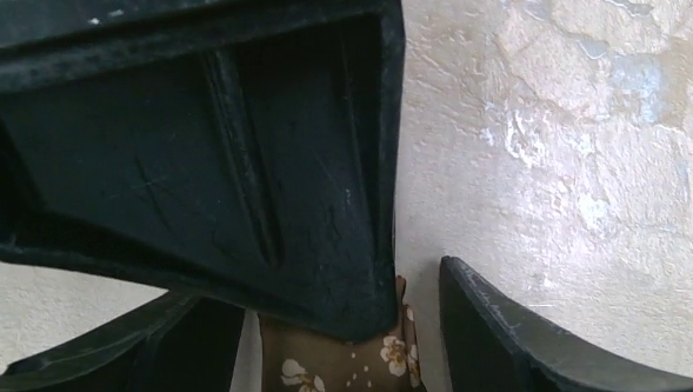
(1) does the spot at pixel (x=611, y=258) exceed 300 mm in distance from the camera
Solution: no
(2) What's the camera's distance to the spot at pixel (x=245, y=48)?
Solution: 70 mm
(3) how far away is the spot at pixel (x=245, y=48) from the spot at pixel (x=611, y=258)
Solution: 133 mm
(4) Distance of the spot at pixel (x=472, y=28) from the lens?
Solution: 164 mm
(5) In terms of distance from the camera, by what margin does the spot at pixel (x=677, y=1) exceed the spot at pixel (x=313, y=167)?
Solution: 80 mm
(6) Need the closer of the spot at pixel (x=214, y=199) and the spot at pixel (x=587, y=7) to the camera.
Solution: the spot at pixel (x=214, y=199)
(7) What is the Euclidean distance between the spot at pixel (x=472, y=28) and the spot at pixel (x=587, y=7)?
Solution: 40 mm
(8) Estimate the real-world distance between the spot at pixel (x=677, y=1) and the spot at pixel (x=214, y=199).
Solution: 168 mm
